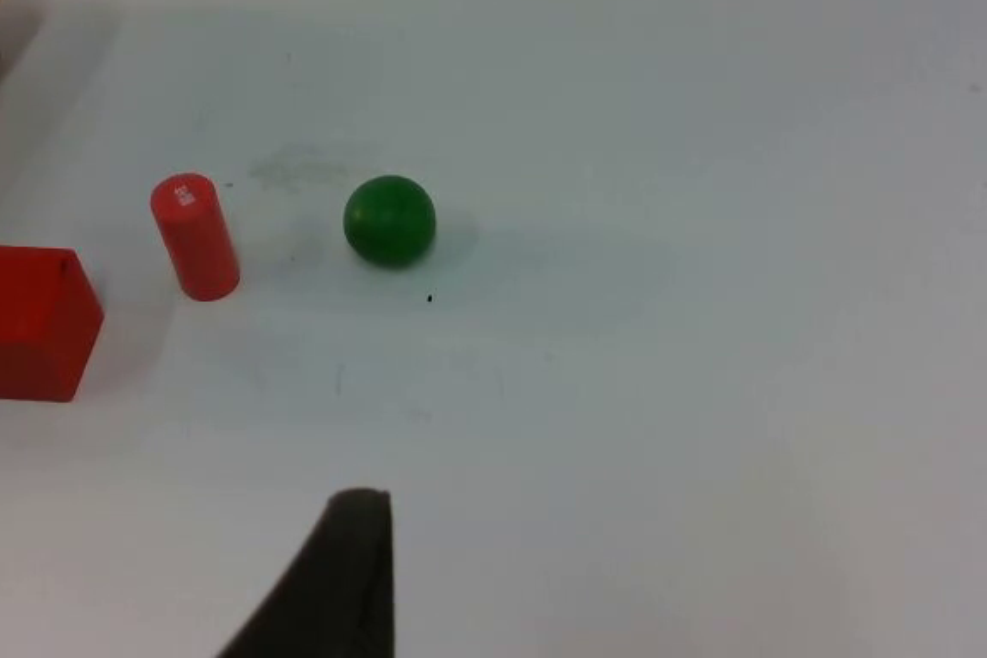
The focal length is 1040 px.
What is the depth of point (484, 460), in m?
0.438
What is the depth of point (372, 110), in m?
0.585
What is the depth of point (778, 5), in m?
0.634
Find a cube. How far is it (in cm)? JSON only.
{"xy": [16, 321], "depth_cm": 42.8}
